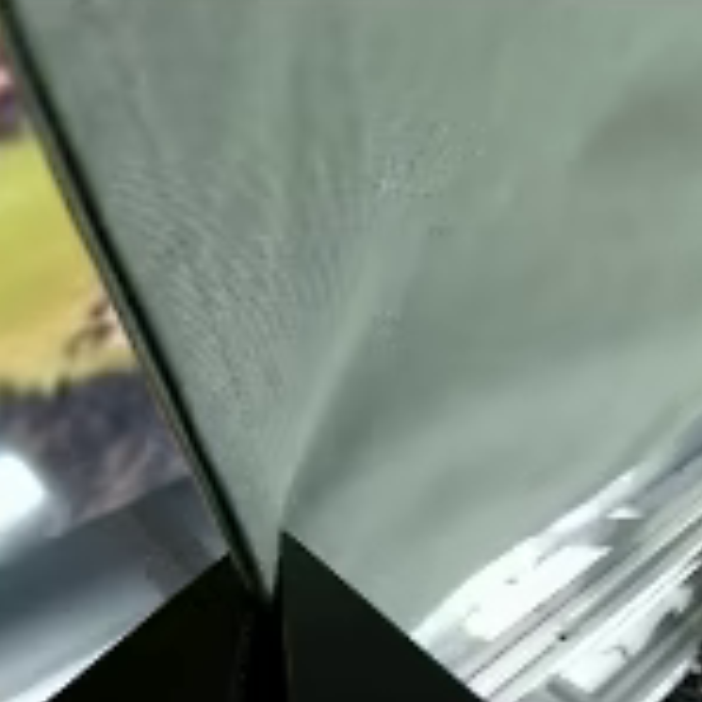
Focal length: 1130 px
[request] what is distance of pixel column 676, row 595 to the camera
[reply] 62.3cm
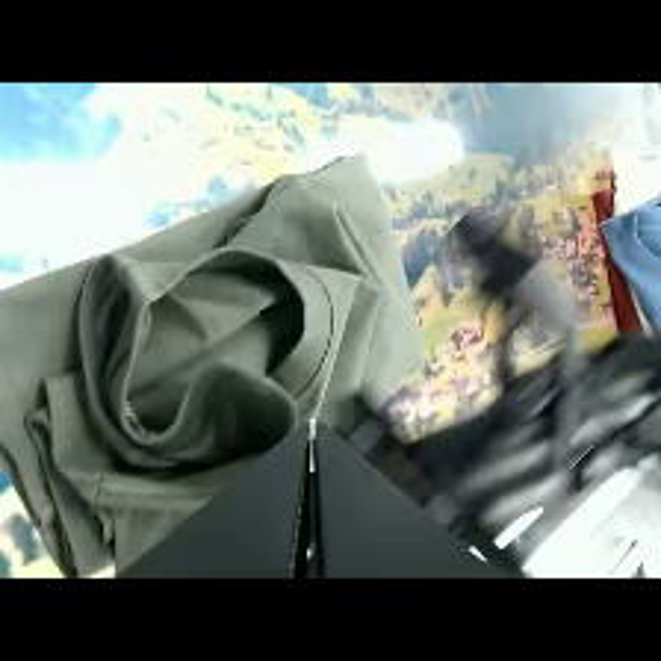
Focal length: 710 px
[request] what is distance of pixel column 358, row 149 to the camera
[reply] 57.6cm
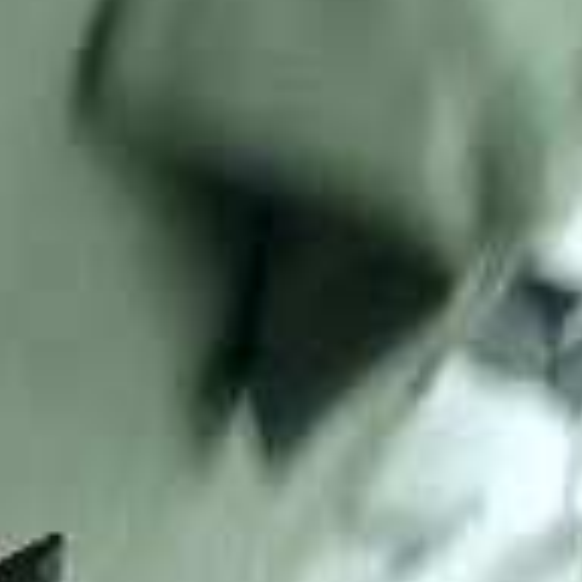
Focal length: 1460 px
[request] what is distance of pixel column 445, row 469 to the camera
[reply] 46.3cm
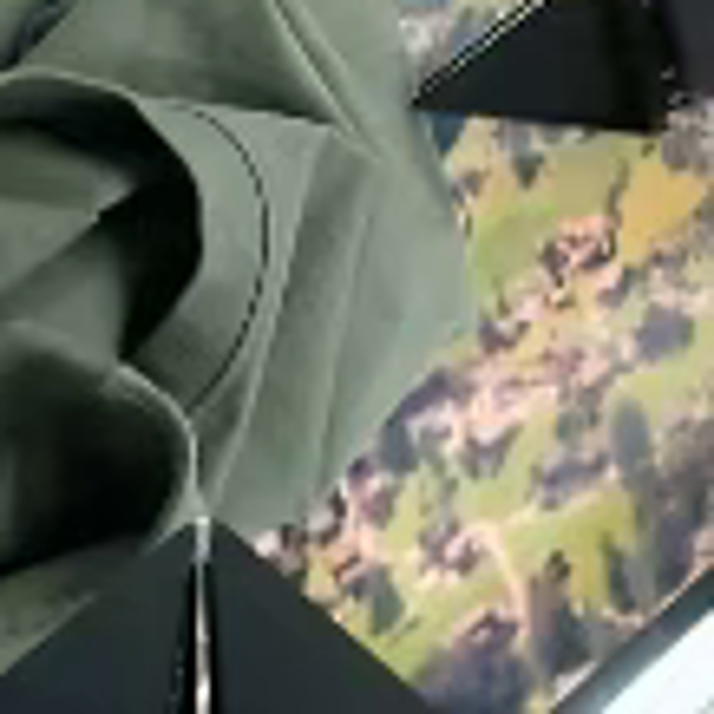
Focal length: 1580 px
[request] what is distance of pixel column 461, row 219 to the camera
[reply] 61.2cm
